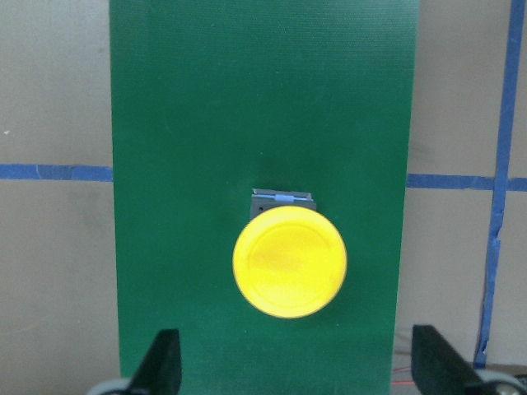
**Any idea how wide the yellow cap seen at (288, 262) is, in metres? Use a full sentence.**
The estimated width of the yellow cap seen at (288, 262) is 0.05 m.

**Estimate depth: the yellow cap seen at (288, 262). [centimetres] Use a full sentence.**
Along the camera's viewing axis, the yellow cap seen at (288, 262) is 15 cm out.

